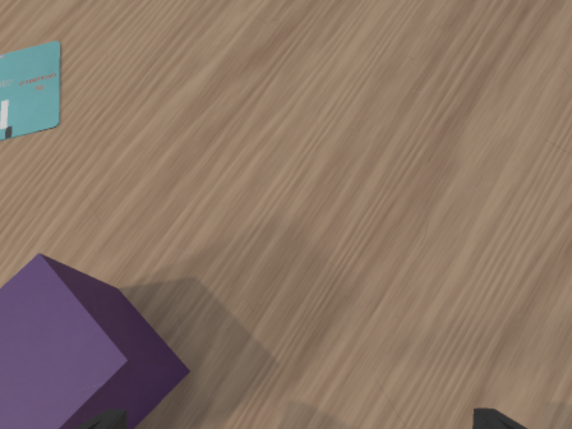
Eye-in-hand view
Of the two, point (73, 107) and point (418, 423), the one nearest the camera is point (418, 423).
The distance between the camera and point (293, 404) comes out to 163 mm.
The distance from point (370, 383) to point (93, 255) is 128 mm.
